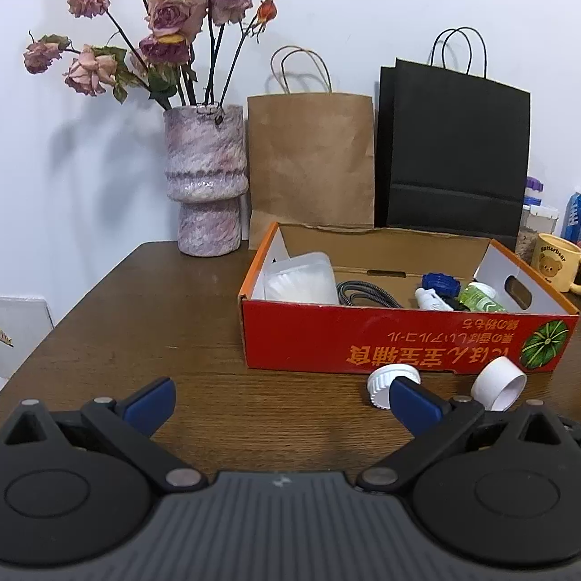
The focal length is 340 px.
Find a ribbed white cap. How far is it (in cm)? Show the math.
Position in the image: (379, 385)
Endpoints: (370, 400), (410, 365)
Apparent size = √((410 - 370)² + (400 - 365)²) = 53 px
Actual size ≈ 3.9 cm
Depth = focal length × actual size / apparent size = 340 × 3.9 / 53 = 25.0 cm
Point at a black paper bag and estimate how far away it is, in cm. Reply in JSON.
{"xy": [456, 153], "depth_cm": 43.2}
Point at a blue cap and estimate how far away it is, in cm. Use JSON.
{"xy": [441, 281], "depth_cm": 40.3}
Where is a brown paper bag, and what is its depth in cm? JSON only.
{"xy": [311, 162], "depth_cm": 49.6}
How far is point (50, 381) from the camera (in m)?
0.258
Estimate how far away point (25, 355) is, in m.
0.792
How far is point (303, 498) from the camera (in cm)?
5.4
